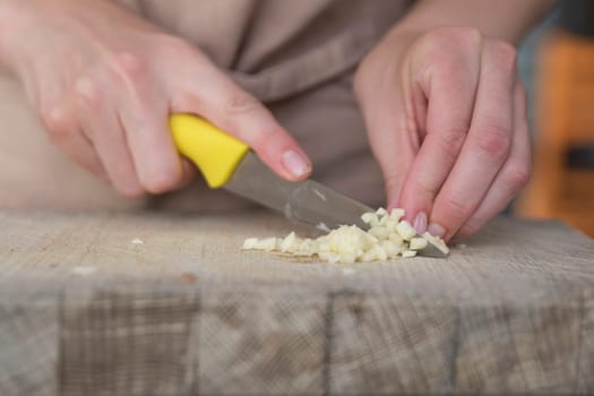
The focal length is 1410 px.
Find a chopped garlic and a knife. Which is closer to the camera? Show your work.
Chopped garlic: pixel (356, 240), depth ≈ 57.4 cm
Knife: pixel (263, 180), depth ≈ 63.2 cm
Comparison: 57.4 < 63.2
Closer to the camera: chopped garlic
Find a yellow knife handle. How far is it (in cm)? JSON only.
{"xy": [207, 147], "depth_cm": 63.1}
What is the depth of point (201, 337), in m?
0.506
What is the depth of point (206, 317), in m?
0.505
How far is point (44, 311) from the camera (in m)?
0.498
